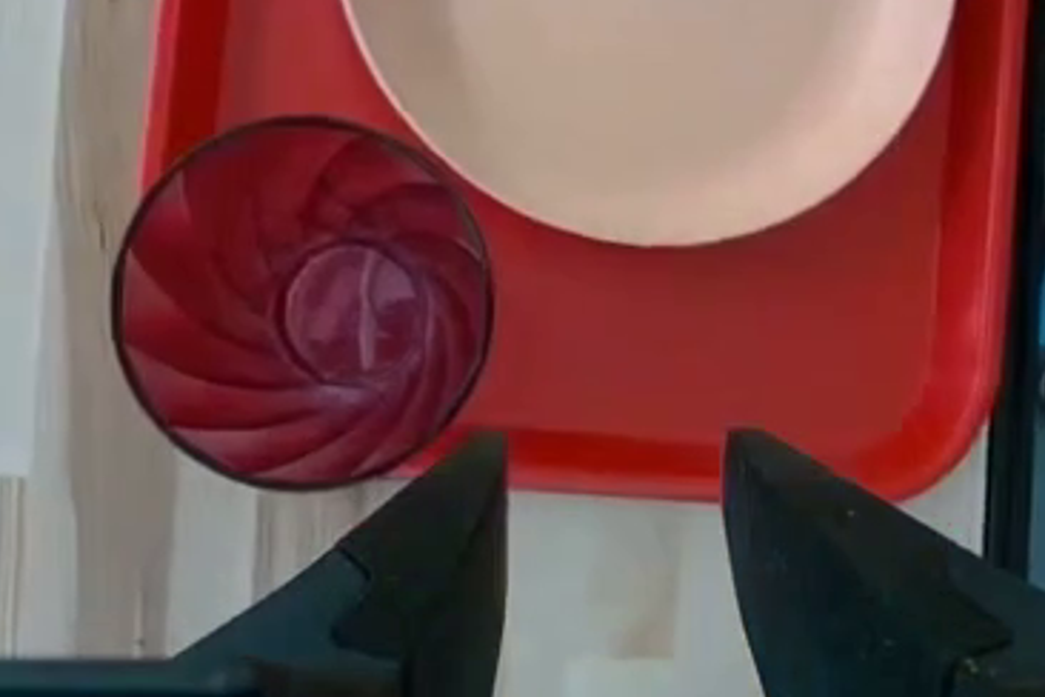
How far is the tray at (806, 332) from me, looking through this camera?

40.6 cm

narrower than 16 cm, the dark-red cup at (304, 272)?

yes

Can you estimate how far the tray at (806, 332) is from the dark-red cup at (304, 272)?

24.4 cm

